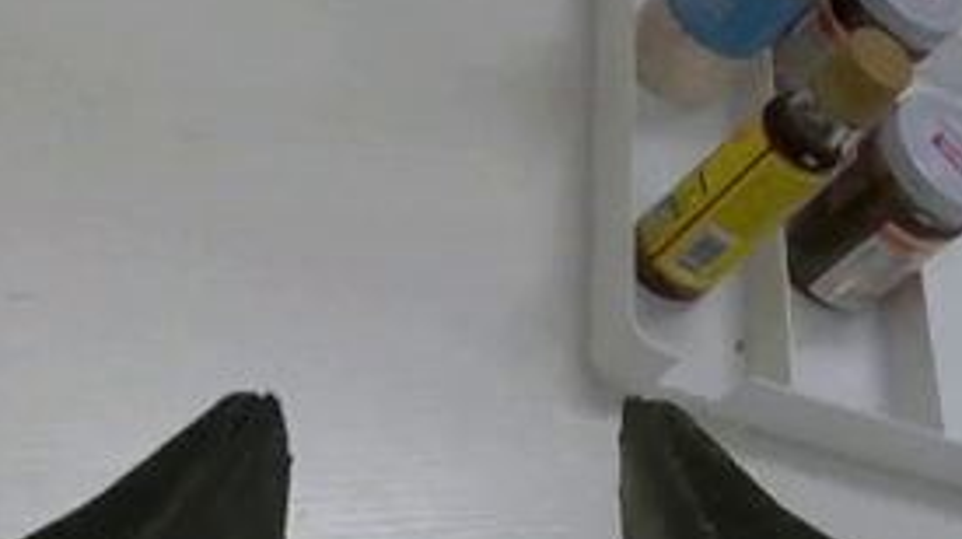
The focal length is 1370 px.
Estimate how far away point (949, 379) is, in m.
0.66
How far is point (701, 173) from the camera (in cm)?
56.3
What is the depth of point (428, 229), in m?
0.56
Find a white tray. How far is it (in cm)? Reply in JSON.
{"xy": [953, 386], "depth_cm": 65.6}
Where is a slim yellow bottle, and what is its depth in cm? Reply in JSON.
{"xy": [781, 159], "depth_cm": 52.6}
